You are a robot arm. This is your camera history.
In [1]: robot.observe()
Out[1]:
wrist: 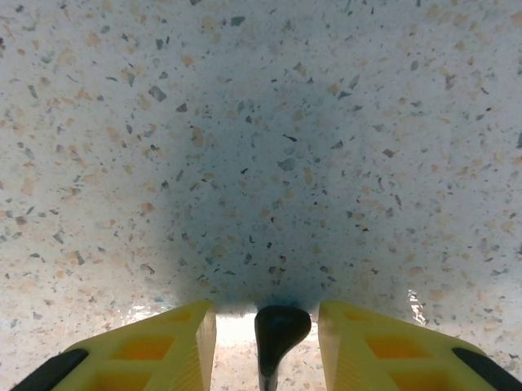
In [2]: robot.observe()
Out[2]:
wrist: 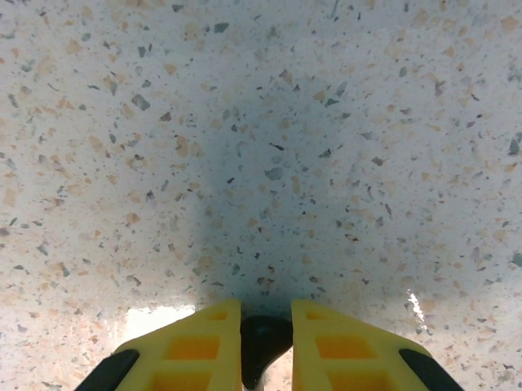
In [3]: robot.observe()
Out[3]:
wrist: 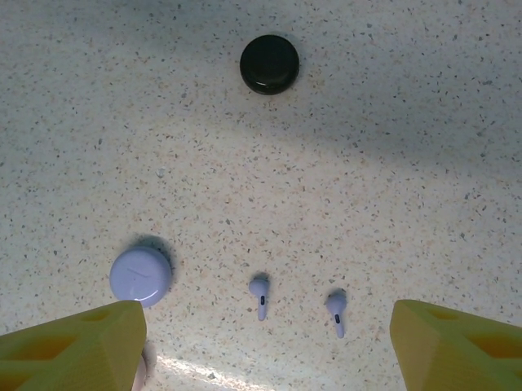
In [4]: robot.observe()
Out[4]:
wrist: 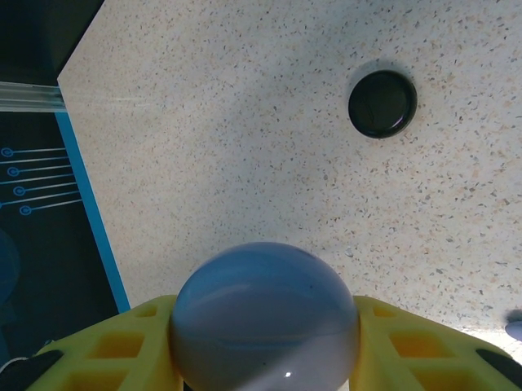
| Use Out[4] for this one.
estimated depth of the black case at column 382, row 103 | 23 cm. |
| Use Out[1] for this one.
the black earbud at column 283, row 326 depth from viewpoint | 9 cm. |
